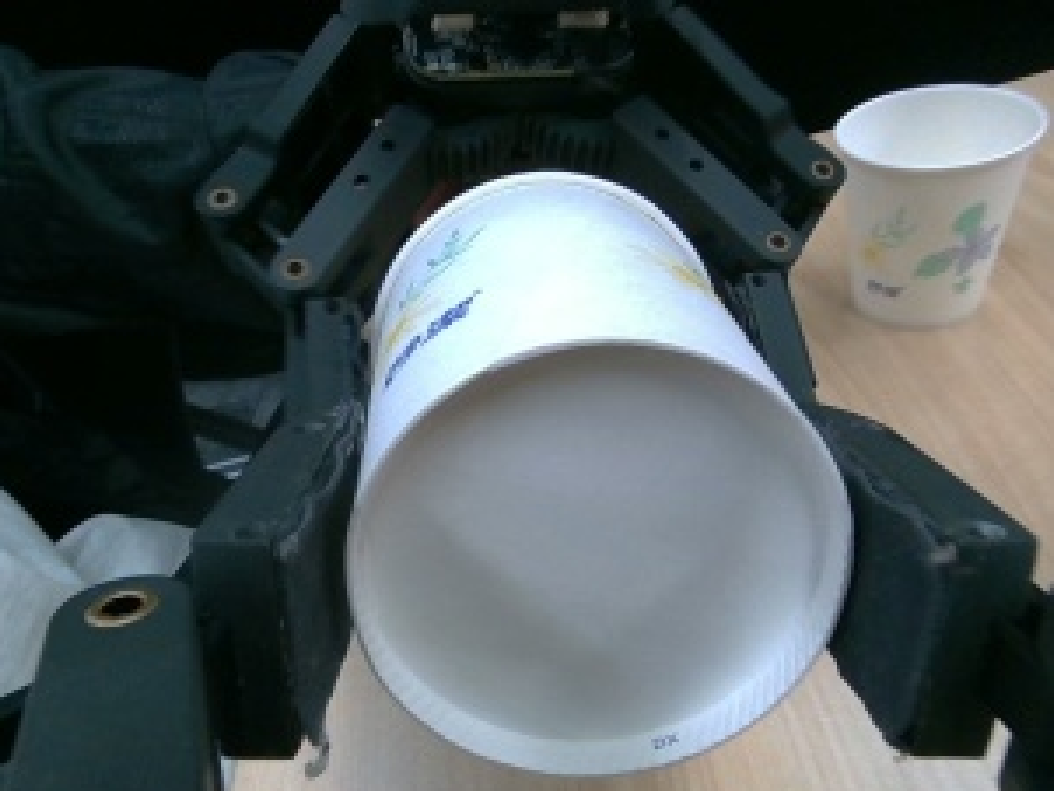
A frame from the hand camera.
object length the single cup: 0.098 meters
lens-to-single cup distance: 0.278 meters
